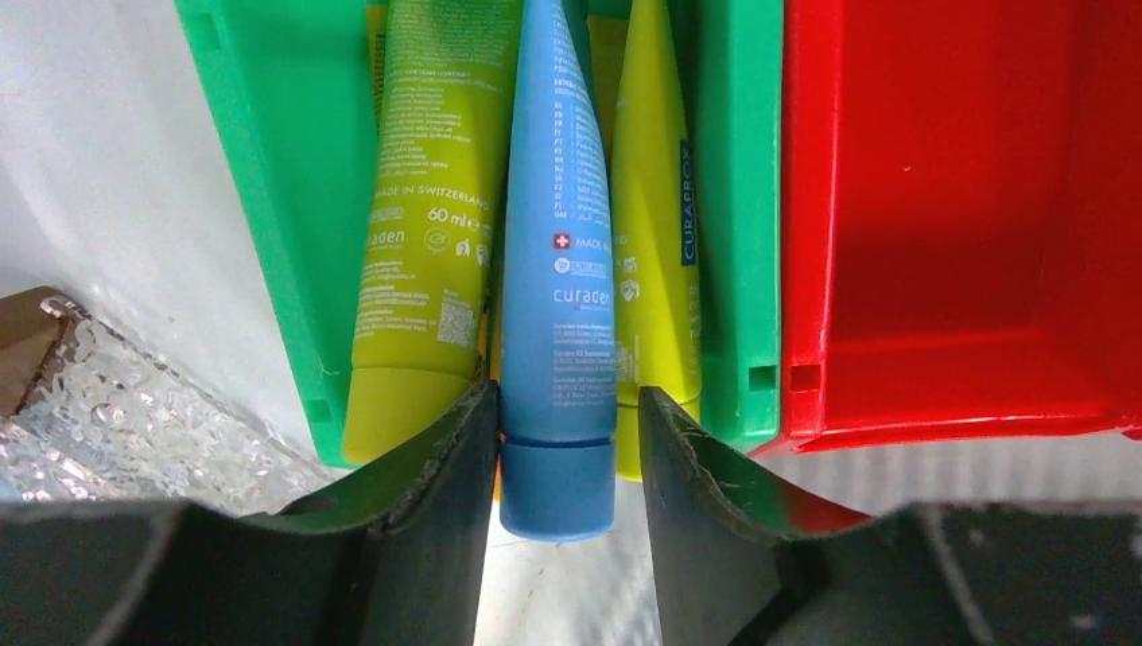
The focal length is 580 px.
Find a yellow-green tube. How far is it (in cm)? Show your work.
Pixel: (652, 171)
Opposite edges: (615, 239), (696, 238)
Size in pixels = √((696 − 615)² + (239 − 238)²) = 81 px
Physical size ≈ 2.1 cm
Distance = focal length × physical size ÷ size in pixels = 580 × 2.1 ÷ 81 = 15.0 cm
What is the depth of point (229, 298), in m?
0.225
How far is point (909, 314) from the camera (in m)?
0.206
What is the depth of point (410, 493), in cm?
7.8
